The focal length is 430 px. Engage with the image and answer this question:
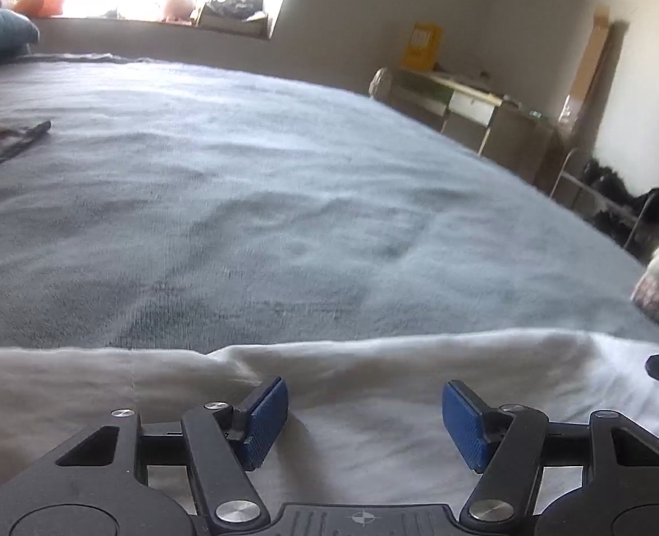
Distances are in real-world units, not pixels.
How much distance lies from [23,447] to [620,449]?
174 millimetres

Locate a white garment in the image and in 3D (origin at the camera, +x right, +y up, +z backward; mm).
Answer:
(78, 397), at (-91, -45, -130)

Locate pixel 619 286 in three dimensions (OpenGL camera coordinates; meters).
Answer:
(0.385, -0.021, -0.477)

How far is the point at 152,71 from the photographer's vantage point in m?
0.964

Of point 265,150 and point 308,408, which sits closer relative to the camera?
point 308,408

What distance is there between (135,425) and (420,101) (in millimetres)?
2161

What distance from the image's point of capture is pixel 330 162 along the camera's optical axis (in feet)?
1.865

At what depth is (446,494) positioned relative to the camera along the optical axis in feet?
0.461

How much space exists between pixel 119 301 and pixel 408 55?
86.91 inches

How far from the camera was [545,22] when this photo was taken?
5.847 ft

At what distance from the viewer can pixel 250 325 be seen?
9.52 inches

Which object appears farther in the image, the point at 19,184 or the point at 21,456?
the point at 19,184

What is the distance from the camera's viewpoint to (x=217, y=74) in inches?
44.89

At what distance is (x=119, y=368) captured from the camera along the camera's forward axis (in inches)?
5.61

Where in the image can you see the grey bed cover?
(250, 197)

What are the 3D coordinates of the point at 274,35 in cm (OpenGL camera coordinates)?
(-29.3, 114.8, -189.2)

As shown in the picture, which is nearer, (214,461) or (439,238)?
(214,461)

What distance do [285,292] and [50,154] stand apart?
33.6cm

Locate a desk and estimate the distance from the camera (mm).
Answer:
[467,106], 1740 mm

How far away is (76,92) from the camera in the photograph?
2.094ft
